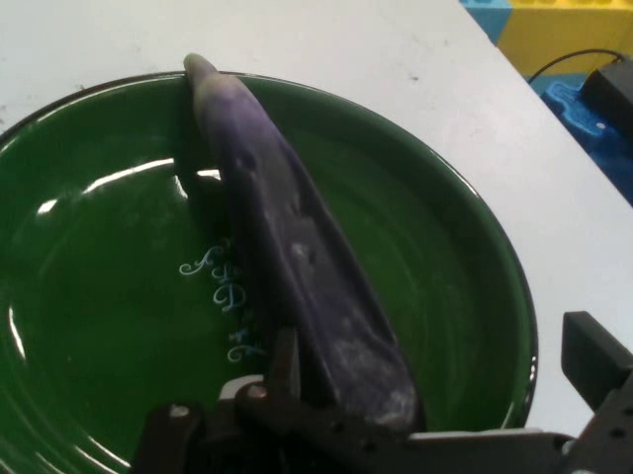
<question>At what distance from the camera does the purple eggplant at pixel column 296, row 247 appear?
A. 22.2 centimetres
B. 70.5 centimetres
C. 39.6 centimetres</question>
<answer>A</answer>
<question>Estimate depth: the green plate at pixel column 465, row 257.
A. 14.0 centimetres
B. 26.7 centimetres</question>
<answer>B</answer>
<question>Depth to the spot at column 477, row 351, please.
A. 11.1 centimetres
B. 5.2 centimetres
C. 23.7 centimetres</question>
<answer>C</answer>
<question>How much larger is the depth of the spot at column 527, row 72 than that of the spot at column 233, row 252?
A. 206.3 centimetres
B. 96.3 centimetres
C. 45.0 centimetres
D. 441.9 centimetres</question>
<answer>B</answer>
<question>Tell me the distance between the camera and the spot at column 274, row 159.
A. 24.3 centimetres
B. 51.5 centimetres
C. 108.8 centimetres
D. 230.3 centimetres</question>
<answer>A</answer>
